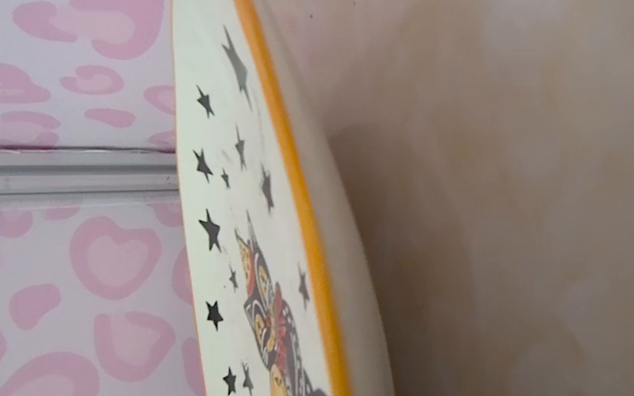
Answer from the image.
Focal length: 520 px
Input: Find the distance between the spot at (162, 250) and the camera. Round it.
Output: 51 centimetres.
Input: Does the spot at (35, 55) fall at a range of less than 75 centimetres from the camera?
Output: Yep.
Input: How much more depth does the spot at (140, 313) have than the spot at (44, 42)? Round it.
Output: 15 centimetres.
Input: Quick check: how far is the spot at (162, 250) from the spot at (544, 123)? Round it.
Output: 46 centimetres.
